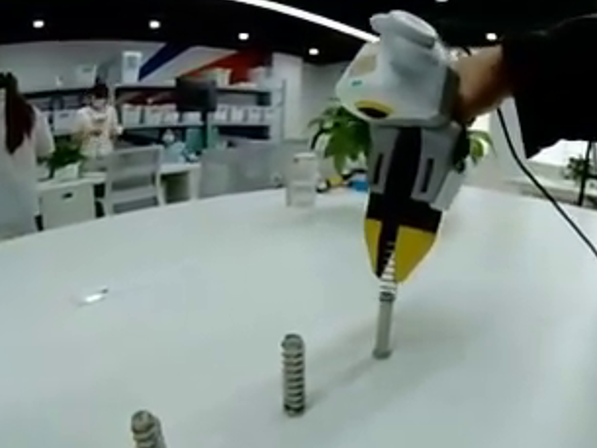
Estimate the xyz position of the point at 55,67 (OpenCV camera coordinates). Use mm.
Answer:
(-3326, -2252, 4659)

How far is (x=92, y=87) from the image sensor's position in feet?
16.209

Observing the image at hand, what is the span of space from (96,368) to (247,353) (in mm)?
140

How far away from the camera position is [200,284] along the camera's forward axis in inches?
20.89

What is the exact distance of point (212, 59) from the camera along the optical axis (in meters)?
6.291

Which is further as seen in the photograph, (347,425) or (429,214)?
(429,214)

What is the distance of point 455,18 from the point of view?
4973 mm

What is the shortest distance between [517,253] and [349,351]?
0.517 metres

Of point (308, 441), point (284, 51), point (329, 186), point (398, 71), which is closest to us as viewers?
point (308, 441)

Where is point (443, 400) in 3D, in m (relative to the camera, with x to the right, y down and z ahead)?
(0.106, 0.130, 0.273)

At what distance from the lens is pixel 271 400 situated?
0.282 m

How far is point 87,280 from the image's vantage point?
55.5cm

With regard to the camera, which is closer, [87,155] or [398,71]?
[398,71]

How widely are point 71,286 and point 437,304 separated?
0.499 m

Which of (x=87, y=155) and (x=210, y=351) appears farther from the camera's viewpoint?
(x=87, y=155)

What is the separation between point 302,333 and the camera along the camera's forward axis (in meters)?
0.391

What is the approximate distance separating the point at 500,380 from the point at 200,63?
22.107 feet

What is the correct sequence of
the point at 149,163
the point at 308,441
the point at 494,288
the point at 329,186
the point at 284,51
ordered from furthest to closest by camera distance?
the point at 284,51
the point at 149,163
the point at 329,186
the point at 494,288
the point at 308,441

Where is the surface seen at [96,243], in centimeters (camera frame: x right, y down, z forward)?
(-41.7, 2.4, 78.5)

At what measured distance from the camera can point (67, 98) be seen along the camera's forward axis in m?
4.778

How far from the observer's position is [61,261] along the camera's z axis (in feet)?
2.170

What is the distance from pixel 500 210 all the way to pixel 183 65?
5903mm

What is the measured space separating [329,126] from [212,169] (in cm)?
236.4
